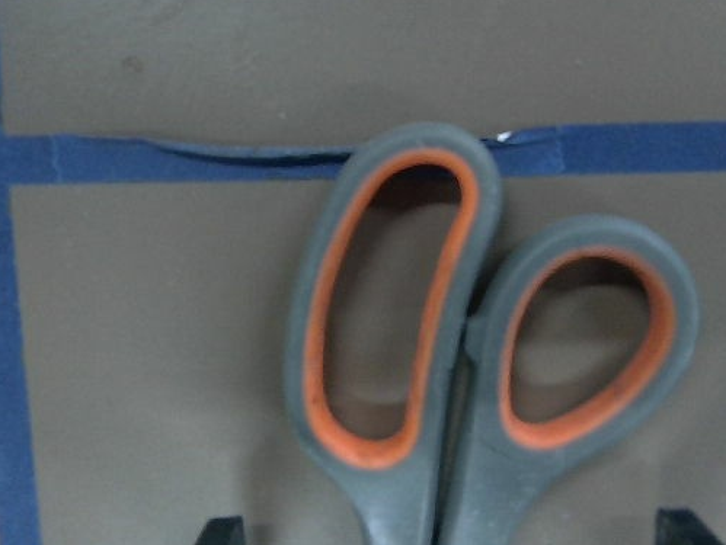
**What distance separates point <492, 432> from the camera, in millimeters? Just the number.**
136

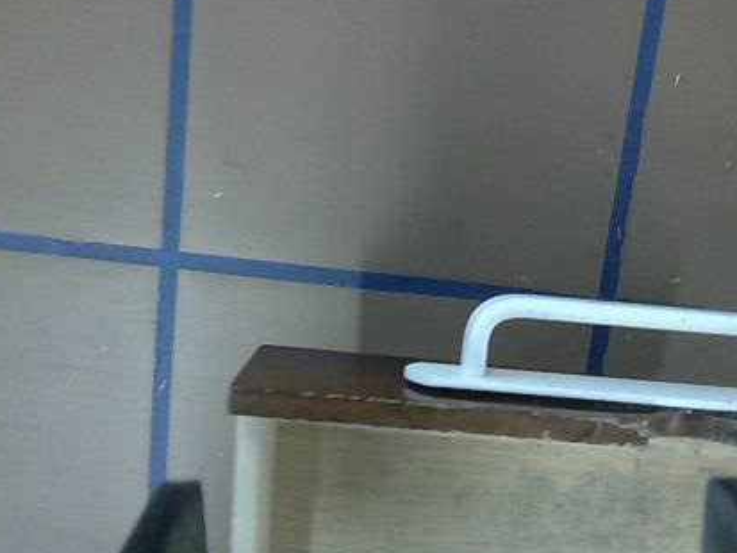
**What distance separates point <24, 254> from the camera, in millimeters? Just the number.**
461

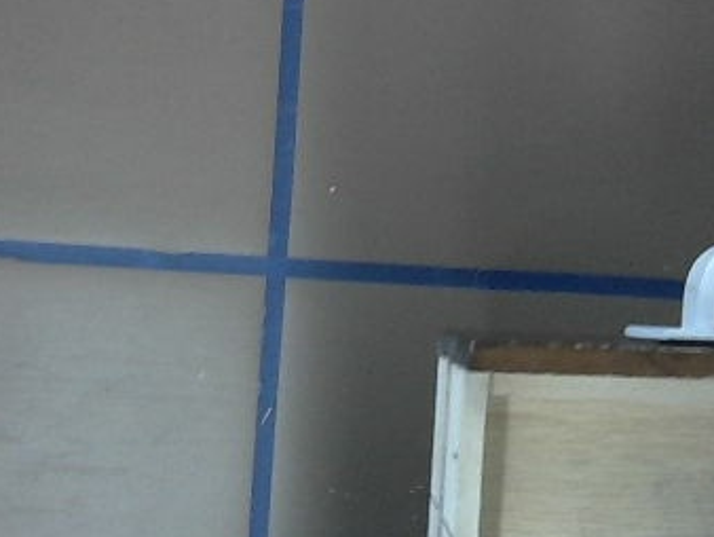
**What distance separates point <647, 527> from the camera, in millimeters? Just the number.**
370

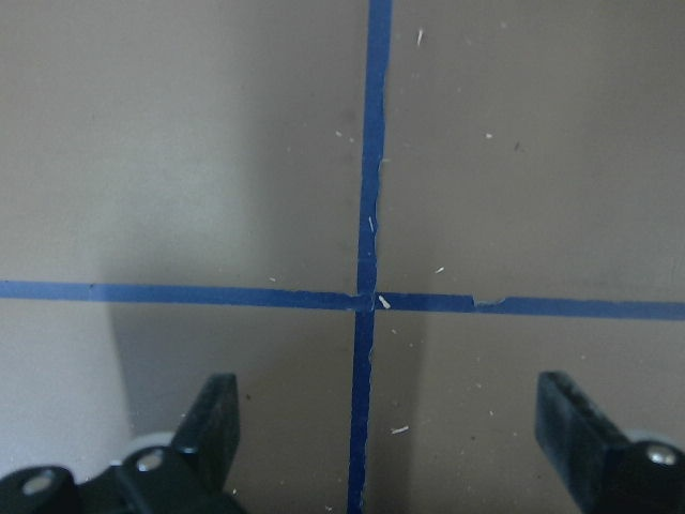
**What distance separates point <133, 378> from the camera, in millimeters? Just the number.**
274

